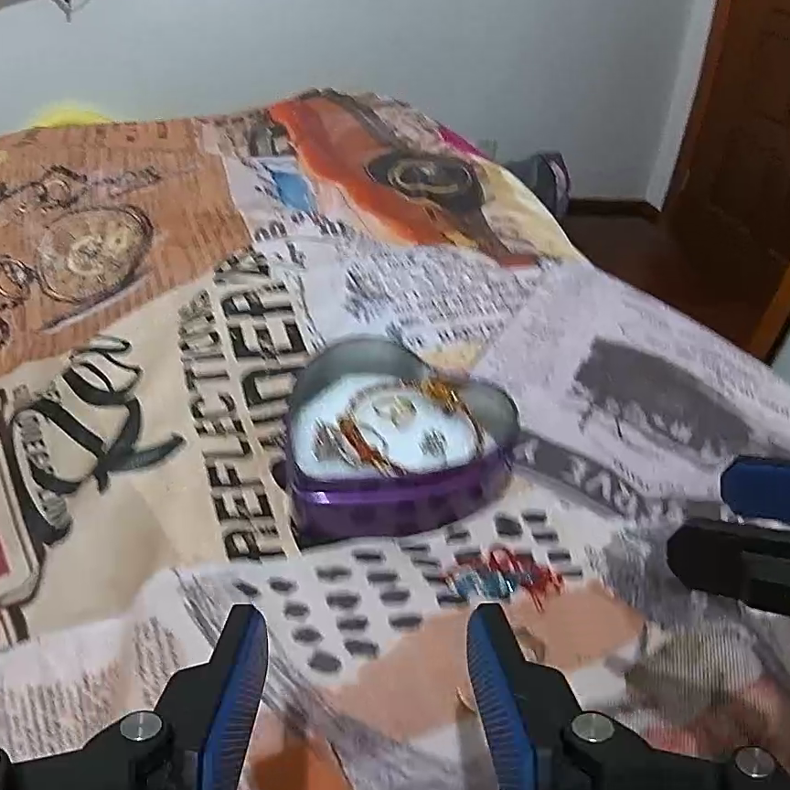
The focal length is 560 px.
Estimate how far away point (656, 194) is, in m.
1.847
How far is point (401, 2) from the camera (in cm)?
107.6
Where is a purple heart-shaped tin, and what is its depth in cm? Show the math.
Pixel: (400, 457)
Endpoints: (286, 443), (519, 425)
Span in the image = √((519 − 286)² + (443 − 425)²) = 234 px
Real span ≈ 9.5 cm
Depth = focal length × real span / span in the image = 560 × 9.5 / 234 = 22.7 cm
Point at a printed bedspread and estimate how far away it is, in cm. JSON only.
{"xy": [75, 475], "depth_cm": 26.3}
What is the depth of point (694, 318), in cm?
154.6
